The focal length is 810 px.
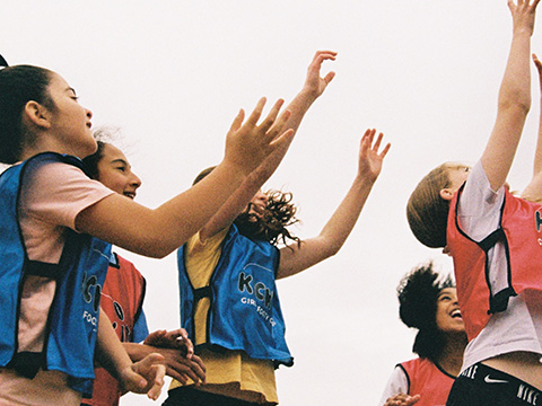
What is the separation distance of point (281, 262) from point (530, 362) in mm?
1773

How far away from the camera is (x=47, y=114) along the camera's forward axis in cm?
279

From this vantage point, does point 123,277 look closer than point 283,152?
No

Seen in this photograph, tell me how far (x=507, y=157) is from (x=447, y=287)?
2758 mm

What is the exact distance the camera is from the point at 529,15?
334 centimetres

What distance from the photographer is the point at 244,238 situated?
13.8 feet

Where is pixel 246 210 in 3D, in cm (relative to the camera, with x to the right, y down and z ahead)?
(-12, 4, 427)

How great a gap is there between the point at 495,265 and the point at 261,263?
1.49m

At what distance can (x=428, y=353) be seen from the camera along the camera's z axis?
5.17m

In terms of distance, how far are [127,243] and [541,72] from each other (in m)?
2.47

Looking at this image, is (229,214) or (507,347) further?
(229,214)

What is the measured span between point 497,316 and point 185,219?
134 cm

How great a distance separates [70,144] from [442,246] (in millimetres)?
1646

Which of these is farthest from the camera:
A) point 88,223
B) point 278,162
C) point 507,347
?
point 278,162

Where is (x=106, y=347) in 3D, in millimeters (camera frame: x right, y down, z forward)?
(-552, 492, 2814)

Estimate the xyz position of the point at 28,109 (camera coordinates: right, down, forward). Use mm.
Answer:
(-794, -308, 2764)

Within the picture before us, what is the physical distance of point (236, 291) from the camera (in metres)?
3.96

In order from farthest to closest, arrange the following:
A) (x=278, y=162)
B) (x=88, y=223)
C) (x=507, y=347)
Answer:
(x=278, y=162), (x=507, y=347), (x=88, y=223)

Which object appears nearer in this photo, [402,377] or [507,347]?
[507,347]

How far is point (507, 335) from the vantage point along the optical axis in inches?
113

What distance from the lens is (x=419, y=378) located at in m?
4.98

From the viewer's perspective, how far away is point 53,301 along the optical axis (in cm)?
243

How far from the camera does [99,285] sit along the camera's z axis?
285cm
